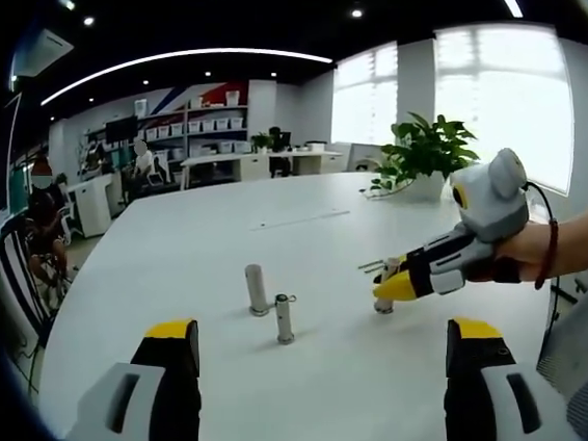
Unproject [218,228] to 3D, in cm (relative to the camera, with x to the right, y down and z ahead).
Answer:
(-18.6, 1.8, 52.0)

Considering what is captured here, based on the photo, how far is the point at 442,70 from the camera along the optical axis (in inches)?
70.94

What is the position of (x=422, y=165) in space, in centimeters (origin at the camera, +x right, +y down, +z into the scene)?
(47.3, -20.9, 70.4)

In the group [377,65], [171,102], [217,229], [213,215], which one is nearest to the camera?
[217,229]

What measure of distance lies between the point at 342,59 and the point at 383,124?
194.2 centimetres

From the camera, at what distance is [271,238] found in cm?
46.4

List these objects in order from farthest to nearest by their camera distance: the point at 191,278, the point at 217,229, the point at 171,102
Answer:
the point at 171,102, the point at 217,229, the point at 191,278

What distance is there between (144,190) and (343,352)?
436.8cm

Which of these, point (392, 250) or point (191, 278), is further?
point (392, 250)

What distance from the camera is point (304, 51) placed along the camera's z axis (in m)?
3.633

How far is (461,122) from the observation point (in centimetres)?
57.8

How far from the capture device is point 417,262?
0.200 metres

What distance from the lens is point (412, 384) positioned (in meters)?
0.144

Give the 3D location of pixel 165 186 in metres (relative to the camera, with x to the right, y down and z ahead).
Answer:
(-2.495, -0.655, 3.706)

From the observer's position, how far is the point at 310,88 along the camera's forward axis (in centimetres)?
478.0

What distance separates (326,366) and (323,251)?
0.245m

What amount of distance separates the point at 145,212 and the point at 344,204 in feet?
2.281

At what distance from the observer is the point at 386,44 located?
2.523 m

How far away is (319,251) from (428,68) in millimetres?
3039

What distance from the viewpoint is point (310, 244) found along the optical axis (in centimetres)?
43.7

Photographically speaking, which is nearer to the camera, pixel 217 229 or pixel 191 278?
pixel 191 278

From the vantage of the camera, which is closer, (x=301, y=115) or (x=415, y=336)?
(x=415, y=336)

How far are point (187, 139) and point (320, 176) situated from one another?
4.559 m
